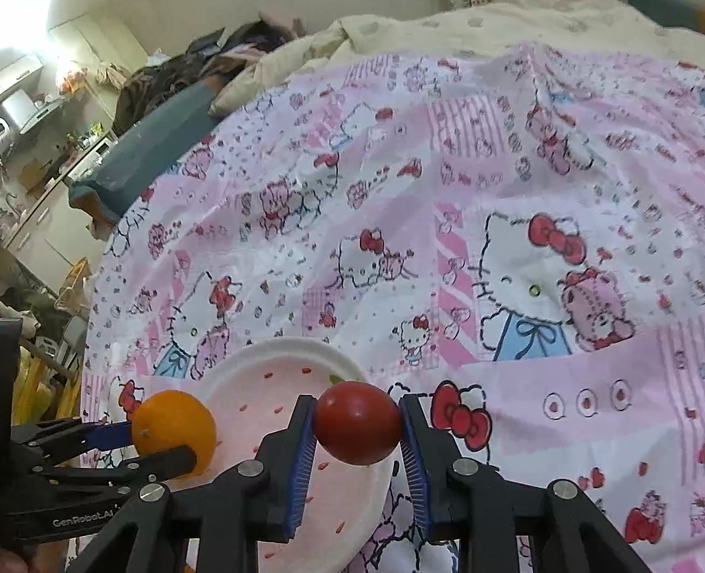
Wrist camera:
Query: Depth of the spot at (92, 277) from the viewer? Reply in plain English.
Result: 154.2 centimeters, roughly.
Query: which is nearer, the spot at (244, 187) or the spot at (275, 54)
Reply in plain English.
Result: Pretty sure it's the spot at (244, 187).
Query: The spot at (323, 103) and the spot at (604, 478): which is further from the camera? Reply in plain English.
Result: The spot at (323, 103), by depth.
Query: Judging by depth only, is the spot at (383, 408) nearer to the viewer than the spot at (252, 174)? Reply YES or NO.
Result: YES.
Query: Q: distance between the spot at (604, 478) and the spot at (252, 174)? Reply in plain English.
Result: My estimate is 50.4 centimeters.
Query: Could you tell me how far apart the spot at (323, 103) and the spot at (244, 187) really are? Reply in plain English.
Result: approx 22.0 centimeters
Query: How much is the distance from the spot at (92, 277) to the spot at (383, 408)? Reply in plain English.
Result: They're about 211.2 centimeters apart.
